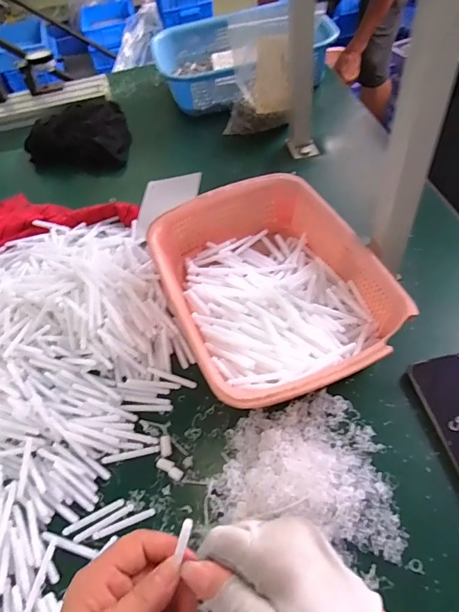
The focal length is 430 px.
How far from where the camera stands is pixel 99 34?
90.14 inches

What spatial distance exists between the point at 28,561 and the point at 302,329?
0.333m

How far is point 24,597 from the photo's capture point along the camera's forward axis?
364mm

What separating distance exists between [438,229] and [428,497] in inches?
14.95

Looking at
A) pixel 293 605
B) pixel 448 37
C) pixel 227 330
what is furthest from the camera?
pixel 227 330

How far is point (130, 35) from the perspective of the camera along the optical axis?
1379mm

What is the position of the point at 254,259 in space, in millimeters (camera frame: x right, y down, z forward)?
(33, -61, 565)

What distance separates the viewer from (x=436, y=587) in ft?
1.120

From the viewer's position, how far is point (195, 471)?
42.0cm

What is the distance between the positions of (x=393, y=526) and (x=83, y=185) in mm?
770

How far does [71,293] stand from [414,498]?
0.437m

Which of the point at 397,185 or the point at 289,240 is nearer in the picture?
the point at 397,185

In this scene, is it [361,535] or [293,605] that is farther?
[361,535]

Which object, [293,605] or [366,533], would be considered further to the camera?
[366,533]

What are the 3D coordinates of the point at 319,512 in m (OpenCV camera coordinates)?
(0.077, 0.177, 0.369)

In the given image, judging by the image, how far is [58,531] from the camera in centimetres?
39.7

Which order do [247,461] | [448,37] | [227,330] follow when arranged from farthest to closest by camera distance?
[227,330] → [247,461] → [448,37]

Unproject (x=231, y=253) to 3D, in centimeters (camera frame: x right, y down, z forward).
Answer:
(0.2, -6.9, 56.5)

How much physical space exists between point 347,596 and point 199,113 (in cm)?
78.2

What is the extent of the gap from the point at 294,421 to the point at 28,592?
10.81 inches

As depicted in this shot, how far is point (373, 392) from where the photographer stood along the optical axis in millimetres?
449

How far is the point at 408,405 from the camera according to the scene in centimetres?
43.3

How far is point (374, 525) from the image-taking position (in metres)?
0.367
